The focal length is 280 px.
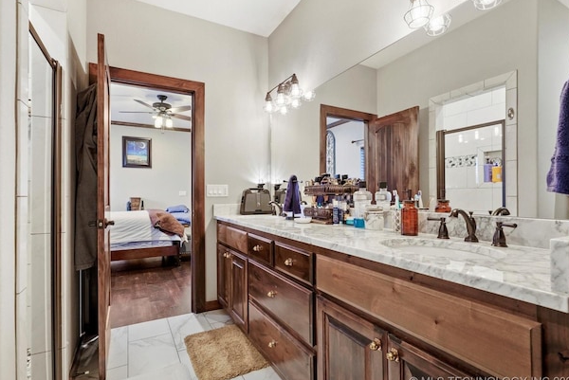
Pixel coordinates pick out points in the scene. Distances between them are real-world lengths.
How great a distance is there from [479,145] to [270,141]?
2.02 meters

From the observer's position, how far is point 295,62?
261 centimetres

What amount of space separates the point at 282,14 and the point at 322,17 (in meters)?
0.62

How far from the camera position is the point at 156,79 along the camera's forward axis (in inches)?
97.7

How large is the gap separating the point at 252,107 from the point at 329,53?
3.38 ft

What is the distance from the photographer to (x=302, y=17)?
8.24ft

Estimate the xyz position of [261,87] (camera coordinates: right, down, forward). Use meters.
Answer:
(-0.26, -1.11, 3.01)

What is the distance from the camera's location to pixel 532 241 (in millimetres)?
1057

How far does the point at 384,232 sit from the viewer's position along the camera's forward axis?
1.49 metres

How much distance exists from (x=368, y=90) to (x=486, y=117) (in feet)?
2.51

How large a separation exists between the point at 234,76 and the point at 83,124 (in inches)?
59.6

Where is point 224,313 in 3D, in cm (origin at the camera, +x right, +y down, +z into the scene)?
(-56, 115, 257)

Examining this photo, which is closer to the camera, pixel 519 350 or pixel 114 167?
pixel 519 350

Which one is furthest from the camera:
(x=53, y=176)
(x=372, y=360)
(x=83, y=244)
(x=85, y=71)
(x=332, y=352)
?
(x=85, y=71)

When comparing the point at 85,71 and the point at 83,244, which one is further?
the point at 85,71

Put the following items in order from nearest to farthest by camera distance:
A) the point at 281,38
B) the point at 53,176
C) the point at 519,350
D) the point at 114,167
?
the point at 519,350
the point at 53,176
the point at 281,38
the point at 114,167

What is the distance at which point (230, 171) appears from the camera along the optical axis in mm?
2800

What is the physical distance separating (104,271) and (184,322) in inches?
39.0

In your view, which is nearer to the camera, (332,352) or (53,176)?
(332,352)

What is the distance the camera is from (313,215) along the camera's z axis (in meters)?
2.06

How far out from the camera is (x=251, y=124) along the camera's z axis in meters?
2.93

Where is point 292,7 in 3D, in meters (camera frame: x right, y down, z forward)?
(0.07, -1.70, 2.60)

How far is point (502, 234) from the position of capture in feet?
3.52
